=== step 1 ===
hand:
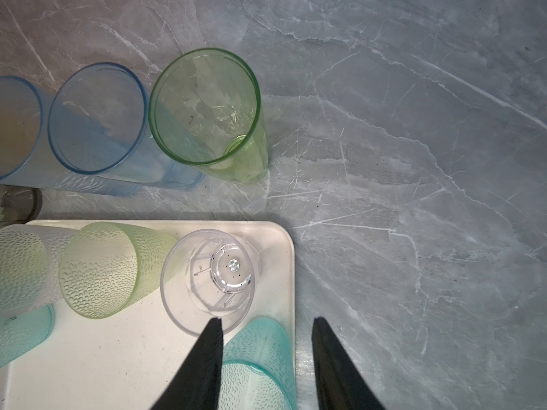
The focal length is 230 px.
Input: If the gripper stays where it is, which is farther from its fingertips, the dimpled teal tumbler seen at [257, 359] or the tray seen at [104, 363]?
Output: tray
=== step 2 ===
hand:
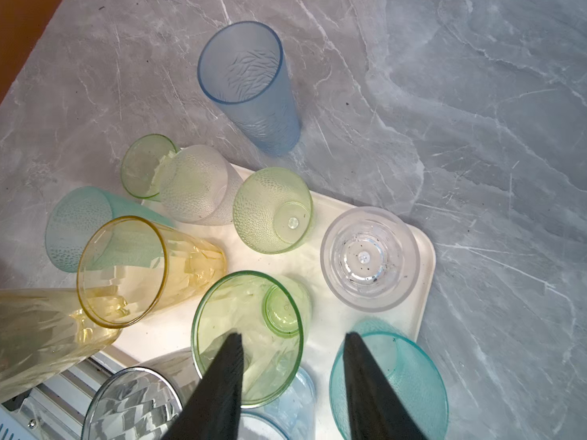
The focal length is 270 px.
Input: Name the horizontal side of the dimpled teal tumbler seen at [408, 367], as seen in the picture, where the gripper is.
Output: left
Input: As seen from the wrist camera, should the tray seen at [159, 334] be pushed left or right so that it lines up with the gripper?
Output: right
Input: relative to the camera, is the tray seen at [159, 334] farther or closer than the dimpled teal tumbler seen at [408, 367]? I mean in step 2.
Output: farther
